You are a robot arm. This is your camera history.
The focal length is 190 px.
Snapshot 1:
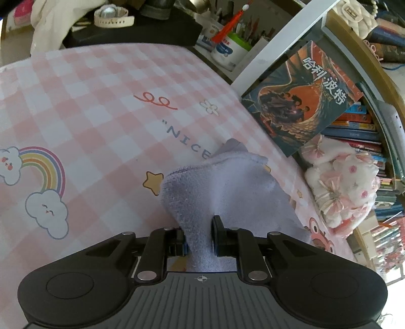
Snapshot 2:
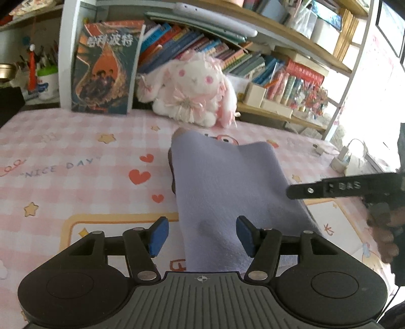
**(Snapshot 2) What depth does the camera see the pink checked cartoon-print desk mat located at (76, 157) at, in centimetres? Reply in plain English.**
Close to 27.3 cm.

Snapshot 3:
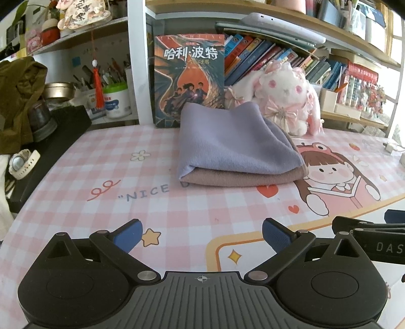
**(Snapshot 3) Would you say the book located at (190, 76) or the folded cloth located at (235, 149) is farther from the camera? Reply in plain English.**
The book, I'd say.

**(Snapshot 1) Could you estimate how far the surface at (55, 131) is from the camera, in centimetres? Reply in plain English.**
Around 13.9 cm.

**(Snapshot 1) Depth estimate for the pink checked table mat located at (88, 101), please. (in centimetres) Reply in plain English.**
I'd say 17.7 cm.

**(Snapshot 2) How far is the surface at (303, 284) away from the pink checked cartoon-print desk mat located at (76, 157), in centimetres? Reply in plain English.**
Roughly 34.4 cm in a straight line.

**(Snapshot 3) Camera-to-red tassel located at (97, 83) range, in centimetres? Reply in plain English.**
Around 41.4 cm.

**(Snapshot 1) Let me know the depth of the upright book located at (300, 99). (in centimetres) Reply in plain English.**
I'd say 33.5 cm.

